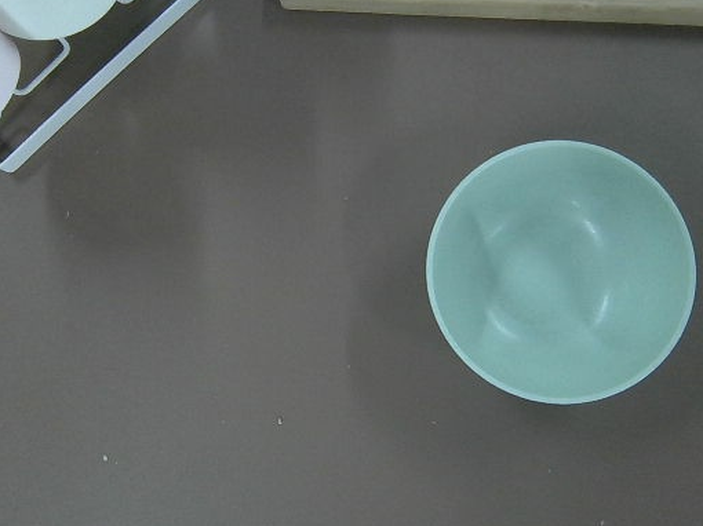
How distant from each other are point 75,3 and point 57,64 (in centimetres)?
10.1

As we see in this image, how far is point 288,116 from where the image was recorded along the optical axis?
39.7 cm

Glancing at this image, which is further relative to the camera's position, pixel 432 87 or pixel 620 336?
pixel 432 87

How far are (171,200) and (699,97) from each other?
32.4 centimetres

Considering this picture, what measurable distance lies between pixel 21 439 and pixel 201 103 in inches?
9.18

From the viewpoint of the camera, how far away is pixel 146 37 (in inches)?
15.74

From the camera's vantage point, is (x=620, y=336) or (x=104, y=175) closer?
(x=620, y=336)

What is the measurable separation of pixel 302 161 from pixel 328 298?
0.085 meters

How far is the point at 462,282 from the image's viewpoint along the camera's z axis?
364mm

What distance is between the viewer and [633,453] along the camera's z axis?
0.367 meters

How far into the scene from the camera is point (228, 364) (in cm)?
38.4

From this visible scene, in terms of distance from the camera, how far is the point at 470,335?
352mm

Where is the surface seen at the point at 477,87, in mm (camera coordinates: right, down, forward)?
(77, -107, 393)

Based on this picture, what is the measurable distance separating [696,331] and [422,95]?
0.702 ft

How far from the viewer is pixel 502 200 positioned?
0.365 m

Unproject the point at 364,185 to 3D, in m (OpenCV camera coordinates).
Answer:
(0.008, -0.047, 0.391)

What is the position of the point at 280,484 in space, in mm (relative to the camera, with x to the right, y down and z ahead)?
(-42, 131, 375)

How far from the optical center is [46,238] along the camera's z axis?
397mm

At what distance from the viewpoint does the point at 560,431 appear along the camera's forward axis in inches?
14.63

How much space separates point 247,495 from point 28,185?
0.234 metres
